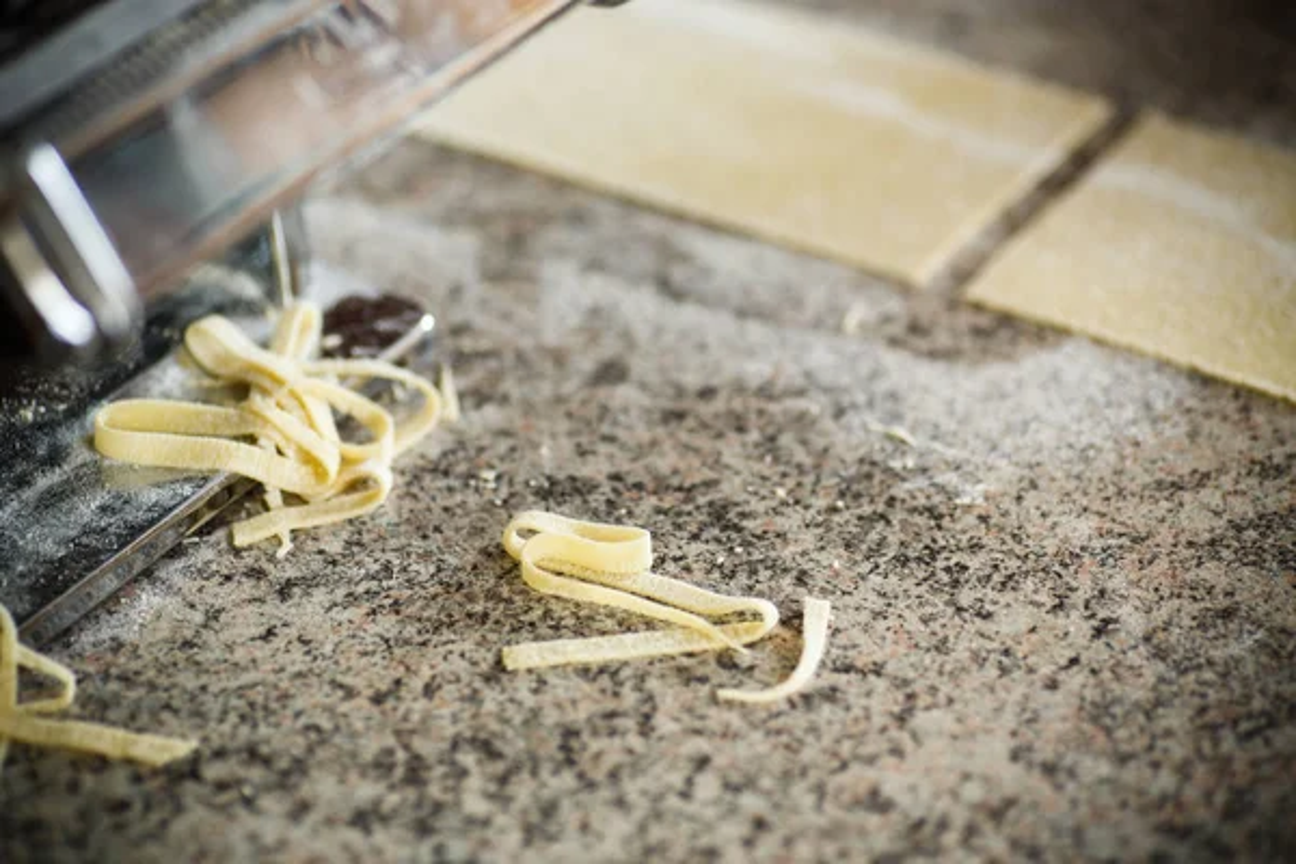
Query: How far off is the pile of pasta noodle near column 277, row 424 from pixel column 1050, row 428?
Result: 17.7 cm.
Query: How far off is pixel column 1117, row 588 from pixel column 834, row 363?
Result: 10.0 cm.
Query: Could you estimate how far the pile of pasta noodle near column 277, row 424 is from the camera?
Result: 42.2 cm.
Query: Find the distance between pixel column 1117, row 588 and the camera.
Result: 41.1 cm.
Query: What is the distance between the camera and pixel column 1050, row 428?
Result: 45.5 cm.
